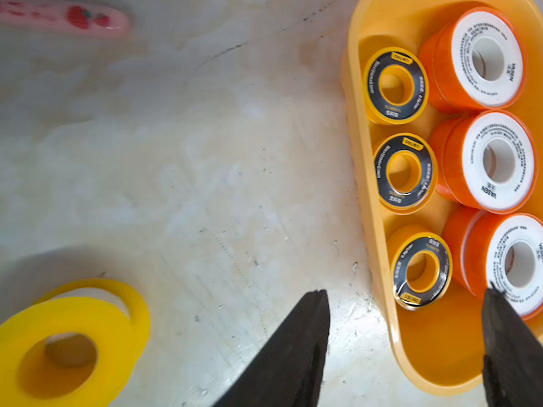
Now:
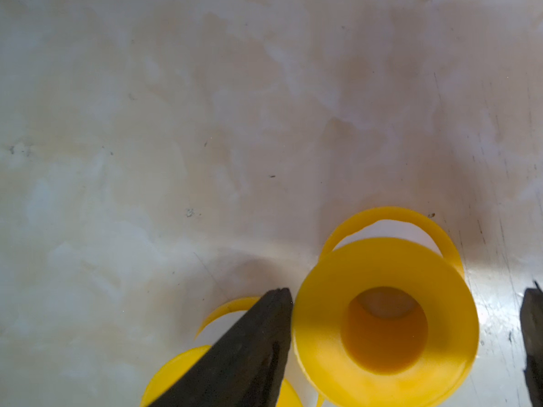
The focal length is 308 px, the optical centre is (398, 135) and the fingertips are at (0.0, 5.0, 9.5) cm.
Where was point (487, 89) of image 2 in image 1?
[114, 180]
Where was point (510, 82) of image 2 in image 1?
[129, 170]
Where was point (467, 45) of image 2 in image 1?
[89, 159]
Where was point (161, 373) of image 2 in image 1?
out of view
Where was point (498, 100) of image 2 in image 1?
[125, 184]
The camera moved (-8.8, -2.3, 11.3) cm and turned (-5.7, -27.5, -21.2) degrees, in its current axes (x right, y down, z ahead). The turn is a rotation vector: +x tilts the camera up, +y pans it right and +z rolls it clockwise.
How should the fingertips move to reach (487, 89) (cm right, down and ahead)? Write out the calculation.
In image 1: (114, 180)
Lens distortion: small
Corrected for the turn = (114, 180) rotated by (5.7, 27.5, 21.2) degrees = (319, 85)
Parallax in x = 319 − 487 = -168 px
Pixels from centre = 319 − 398 = -79 px
Depth = (focal length × move right − pixels from centre × move ahead) ÷ parallax = (308 × (-8.8) − (-79) × 11.3) ÷ (-168) = (-2710.4 − (-892.7)) ÷ (-168) = -1817.7 ÷ (-168) = 10.8 cm
Right of the camera = (x − centre x) × depth ÷ focal length = (487 − 398) × 10.8 ÷ 308 = 3.1 cm
Down from the camera = (y − centre y) × depth ÷ focal length = (89 − 135) × 10.8 ÷ 308 = -1.6 cm
From the fingertips = (right, down, depth) − fingertips = (3.1, -1.6, 10.8) − (0.0, 5.0, 9.5) = (3.1, -6.6, 1.3) cm
Between the fingers? no
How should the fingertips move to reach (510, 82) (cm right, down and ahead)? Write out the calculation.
In image 1: (129, 170)
Lens distortion: small
Corrected for the turn = (129, 170) rotated by (5.7, 27.5, 21.2) degrees = (329, 81)
Parallax in x = 329 − 510 = -181 px
Pixels from centre = 329 − 398 = -69 px
Depth = (focal length × move right − pixels from centre × move ahead) ÷ parallax = (308 × (-8.8) − (-69) × 11.3) ÷ (-181) = (-2710.4 − (-779.7)) ÷ (-181) = -1930.7 ÷ (-181) = 10.7 cm
Right of the camera = (x − centre x) × depth ÷ focal length = (510 − 398) × 10.7 ÷ 308 = 3.9 cm
Down from the camera = (y − centre y) × depth ÷ focal length = (82 − 135) × 10.7 ÷ 308 = -1.8 cm
From the fingertips = (right, down, depth) − fingertips = (3.9, -1.8, 10.7) − (0.0, 5.0, 9.5) = (3.9, -6.8, 1.2) cm
Between the fingers? no
